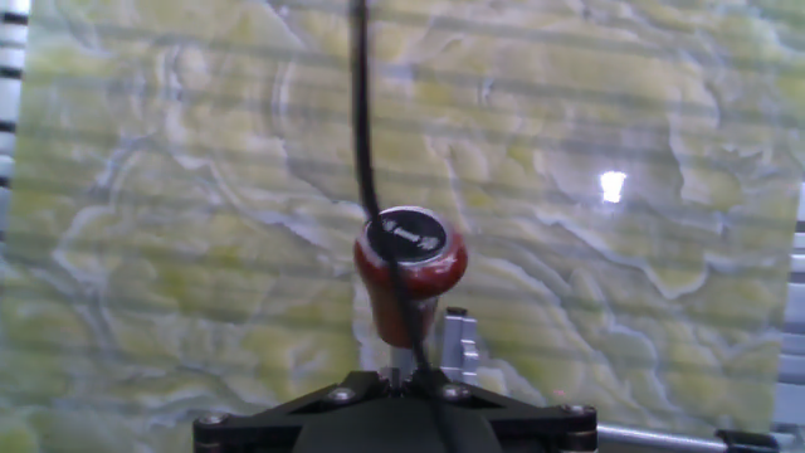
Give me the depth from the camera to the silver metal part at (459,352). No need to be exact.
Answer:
41 centimetres
